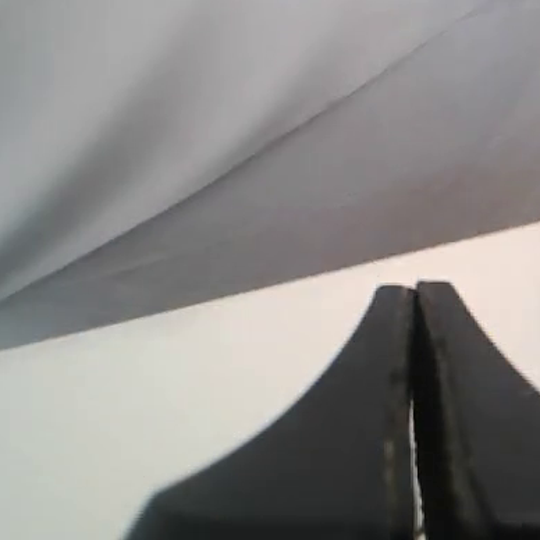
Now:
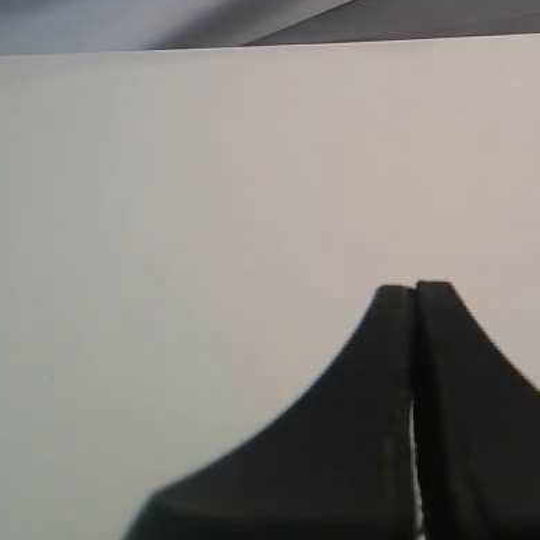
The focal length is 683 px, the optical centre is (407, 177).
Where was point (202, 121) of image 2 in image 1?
out of view
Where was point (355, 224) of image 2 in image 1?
out of view
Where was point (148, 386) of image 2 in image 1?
out of view
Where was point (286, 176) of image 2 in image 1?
[61, 524]
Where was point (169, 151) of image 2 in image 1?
out of view
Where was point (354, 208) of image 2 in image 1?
out of view
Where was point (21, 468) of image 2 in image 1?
out of view
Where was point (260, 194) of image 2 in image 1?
out of view
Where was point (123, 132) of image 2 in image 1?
out of view
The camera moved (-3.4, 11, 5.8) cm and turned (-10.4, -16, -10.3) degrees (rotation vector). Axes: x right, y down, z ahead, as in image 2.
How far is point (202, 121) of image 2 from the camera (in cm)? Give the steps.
Match in image 1: out of view, so can't triangulate
Estimated depth ~ 57.6 cm
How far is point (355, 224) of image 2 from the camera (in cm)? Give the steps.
Match in image 1: out of view, so can't triangulate
Estimated depth ~ 44.2 cm
